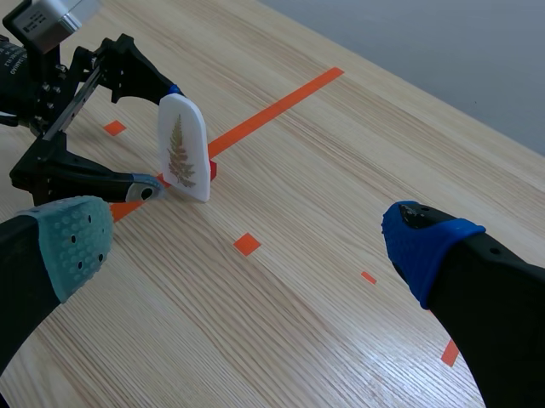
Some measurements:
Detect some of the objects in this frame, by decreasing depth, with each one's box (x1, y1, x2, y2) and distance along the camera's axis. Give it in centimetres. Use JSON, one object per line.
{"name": "orange tape", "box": [105, 67, 344, 222], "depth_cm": 39.4}
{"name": "orange tape", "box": [104, 121, 126, 136], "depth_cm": 38.7}
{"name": "orange tape", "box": [234, 233, 261, 257], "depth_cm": 32.3}
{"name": "orange tape", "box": [441, 339, 459, 367], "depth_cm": 28.6}

